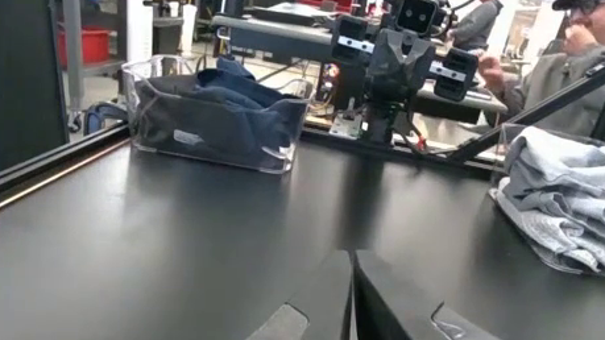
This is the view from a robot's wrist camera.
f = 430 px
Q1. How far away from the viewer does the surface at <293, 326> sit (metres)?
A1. About 0.066 metres from the camera.

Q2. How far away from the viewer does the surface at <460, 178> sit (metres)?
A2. About 0.723 metres from the camera.

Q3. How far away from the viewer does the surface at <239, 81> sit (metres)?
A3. About 0.639 metres from the camera.

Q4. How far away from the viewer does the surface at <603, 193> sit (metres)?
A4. About 0.490 metres from the camera.

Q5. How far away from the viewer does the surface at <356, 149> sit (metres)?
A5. About 0.783 metres from the camera.

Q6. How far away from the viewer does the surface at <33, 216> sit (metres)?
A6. About 0.433 metres from the camera.

